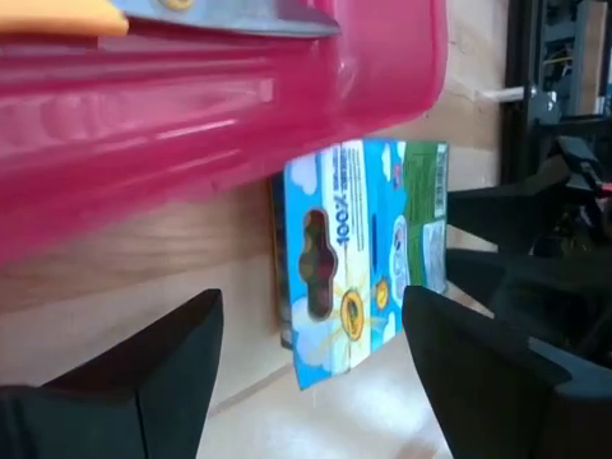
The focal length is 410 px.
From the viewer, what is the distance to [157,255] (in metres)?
0.10

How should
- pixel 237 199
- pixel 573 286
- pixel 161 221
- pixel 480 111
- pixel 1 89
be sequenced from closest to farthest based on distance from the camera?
1. pixel 1 89
2. pixel 161 221
3. pixel 237 199
4. pixel 573 286
5. pixel 480 111

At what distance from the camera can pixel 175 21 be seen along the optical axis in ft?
0.30

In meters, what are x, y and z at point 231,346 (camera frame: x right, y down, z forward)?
(-0.023, 0.036, 0.126)

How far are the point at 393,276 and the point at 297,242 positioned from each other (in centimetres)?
5.4

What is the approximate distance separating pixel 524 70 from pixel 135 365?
44.3cm

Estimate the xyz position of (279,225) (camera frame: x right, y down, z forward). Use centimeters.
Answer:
(-0.8, -0.1, 12.6)

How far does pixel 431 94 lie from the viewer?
149 mm

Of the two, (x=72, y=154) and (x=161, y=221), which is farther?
(x=161, y=221)

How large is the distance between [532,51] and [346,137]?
0.36m

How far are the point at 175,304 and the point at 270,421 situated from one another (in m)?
0.06

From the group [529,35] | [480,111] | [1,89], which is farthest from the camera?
[529,35]

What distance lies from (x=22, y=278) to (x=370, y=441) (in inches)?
7.53

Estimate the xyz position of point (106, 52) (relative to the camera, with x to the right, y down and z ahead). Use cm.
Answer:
(-4.1, -3.7, 8.2)

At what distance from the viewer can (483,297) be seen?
20.5cm

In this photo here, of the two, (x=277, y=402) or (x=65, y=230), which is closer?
(x=65, y=230)

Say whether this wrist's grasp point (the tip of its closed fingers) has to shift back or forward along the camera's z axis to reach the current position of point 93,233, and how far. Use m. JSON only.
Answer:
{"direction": "back", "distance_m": 0.022}

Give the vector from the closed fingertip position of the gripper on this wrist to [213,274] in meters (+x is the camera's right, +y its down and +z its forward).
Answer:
(-0.028, -0.007, 0.009)

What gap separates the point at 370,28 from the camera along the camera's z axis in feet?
0.48

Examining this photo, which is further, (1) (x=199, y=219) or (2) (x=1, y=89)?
(1) (x=199, y=219)

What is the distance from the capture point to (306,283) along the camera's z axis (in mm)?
130

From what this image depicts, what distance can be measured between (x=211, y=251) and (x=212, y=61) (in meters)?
0.05

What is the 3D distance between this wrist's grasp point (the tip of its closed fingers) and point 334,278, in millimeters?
29

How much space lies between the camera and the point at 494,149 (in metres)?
0.38

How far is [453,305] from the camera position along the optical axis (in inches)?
3.68

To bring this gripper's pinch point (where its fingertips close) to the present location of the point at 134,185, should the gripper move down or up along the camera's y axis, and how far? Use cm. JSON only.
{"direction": "up", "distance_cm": 3.0}

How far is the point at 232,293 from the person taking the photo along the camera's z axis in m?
0.12
